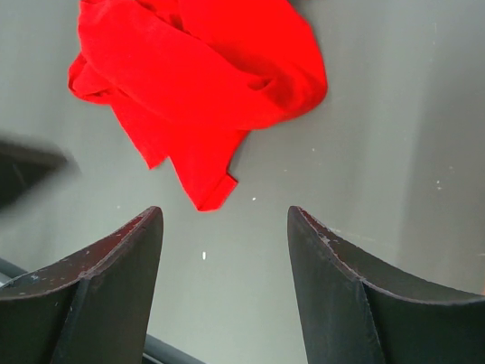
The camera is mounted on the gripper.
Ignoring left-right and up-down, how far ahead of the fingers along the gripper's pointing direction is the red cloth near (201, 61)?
21.6 centimetres
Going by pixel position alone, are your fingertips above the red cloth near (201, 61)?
no
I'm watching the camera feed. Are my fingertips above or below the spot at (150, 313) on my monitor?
above
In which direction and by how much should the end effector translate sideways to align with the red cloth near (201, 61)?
2.6 centimetres to the left
